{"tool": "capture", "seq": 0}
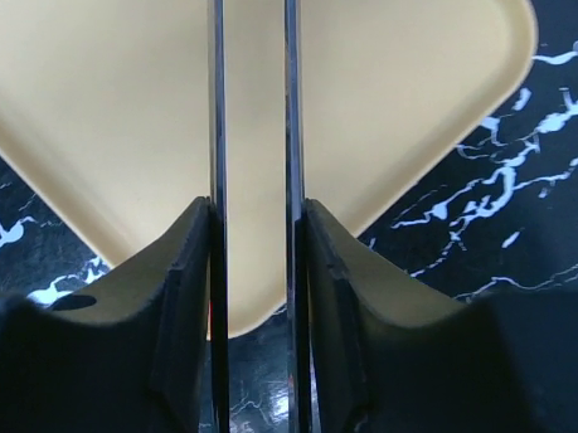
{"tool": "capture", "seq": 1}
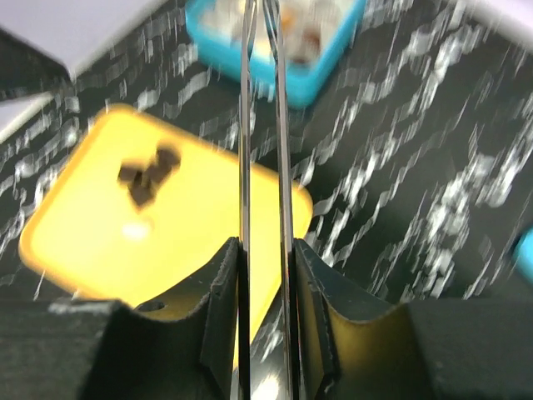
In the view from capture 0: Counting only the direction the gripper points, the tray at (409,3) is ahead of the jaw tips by 5 in.
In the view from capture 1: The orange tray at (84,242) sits 13 in from the gripper's fingertips.
